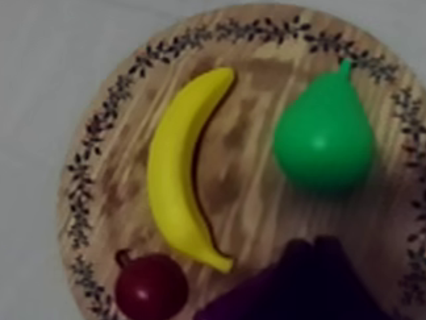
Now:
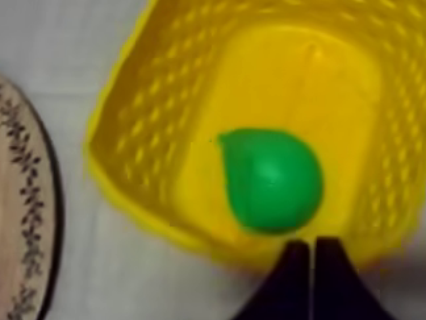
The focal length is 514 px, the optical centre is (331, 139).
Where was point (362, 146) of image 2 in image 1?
out of view
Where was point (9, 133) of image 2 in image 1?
[405, 130]
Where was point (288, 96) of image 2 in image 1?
out of view
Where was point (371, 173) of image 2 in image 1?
out of view
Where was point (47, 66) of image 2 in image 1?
out of view
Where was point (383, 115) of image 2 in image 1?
out of view
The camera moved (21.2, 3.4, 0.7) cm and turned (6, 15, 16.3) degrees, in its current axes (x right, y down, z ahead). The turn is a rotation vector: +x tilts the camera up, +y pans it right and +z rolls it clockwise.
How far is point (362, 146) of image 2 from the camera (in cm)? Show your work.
In image 1: out of view, so can't triangulate
Depth by eye: about 36.8 cm
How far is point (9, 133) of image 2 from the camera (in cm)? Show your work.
In image 1: (405, 130)
Lens distortion: too large to triangulate
Depth by eye: about 34.1 cm
